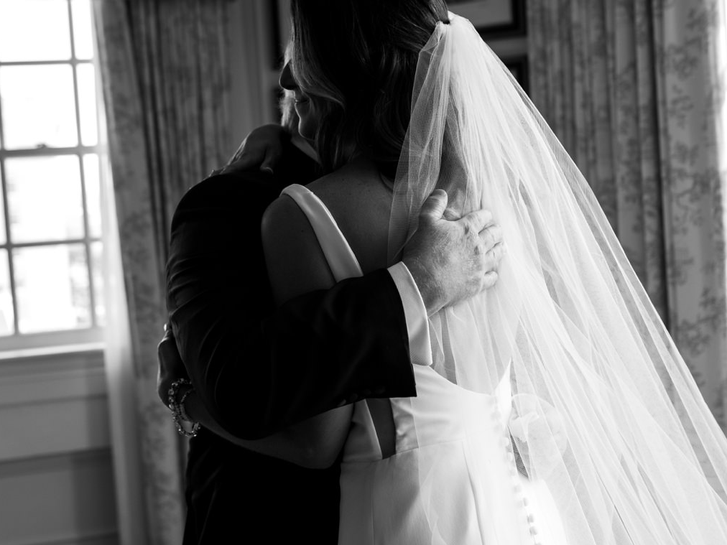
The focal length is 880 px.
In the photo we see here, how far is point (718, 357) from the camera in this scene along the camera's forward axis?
2.52 m

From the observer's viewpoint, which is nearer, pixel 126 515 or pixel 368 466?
pixel 368 466

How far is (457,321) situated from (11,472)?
3.10 meters

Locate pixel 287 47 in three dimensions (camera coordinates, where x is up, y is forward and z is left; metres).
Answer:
(0.31, 1.19, 0.10)

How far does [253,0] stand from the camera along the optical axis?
377cm

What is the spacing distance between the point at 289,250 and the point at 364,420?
9.7 inches

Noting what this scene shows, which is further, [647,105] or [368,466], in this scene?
[647,105]

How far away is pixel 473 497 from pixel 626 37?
1989 millimetres

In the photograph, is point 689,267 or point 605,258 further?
point 689,267

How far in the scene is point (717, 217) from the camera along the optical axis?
2496 millimetres

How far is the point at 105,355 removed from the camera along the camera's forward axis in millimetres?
3670

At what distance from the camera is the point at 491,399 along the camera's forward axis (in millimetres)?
1196

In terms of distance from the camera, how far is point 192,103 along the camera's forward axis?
11.8ft

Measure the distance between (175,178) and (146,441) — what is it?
3.57 feet

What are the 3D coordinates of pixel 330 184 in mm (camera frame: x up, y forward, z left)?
(112, 1120, 43)

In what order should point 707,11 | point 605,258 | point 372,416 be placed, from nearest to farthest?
point 372,416 → point 605,258 → point 707,11

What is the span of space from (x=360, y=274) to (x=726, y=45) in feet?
7.08

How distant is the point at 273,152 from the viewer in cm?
137

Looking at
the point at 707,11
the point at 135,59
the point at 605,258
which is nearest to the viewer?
the point at 605,258

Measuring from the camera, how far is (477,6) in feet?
11.2

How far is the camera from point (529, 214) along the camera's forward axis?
130 centimetres

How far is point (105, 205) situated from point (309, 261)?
8.91 ft

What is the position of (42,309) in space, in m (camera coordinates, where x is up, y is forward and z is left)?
(-0.16, 3.78, 1.40)
